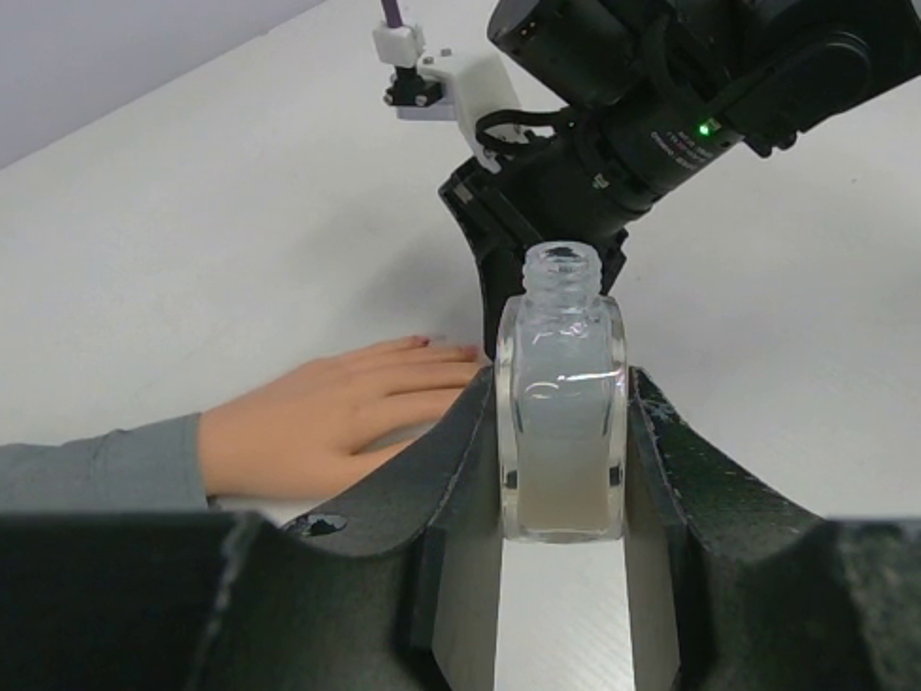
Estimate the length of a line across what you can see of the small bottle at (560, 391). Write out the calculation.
True size ~ 2.3 cm
Edges: (497, 391), (625, 391)
Size in the image = 625 - 497 = 128 px
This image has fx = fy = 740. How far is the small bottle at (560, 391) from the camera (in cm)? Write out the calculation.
Depth = focal length * true size / size in the image = 740 * 2.3 / 128 = 13.3 cm
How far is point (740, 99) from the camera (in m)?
0.30
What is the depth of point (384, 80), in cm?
65.7
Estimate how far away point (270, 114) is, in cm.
62.3
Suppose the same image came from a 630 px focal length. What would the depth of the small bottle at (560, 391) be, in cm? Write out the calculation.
Depth = focal length * true size / size in the image = 630 * 2.3 / 128 = 11.3 cm
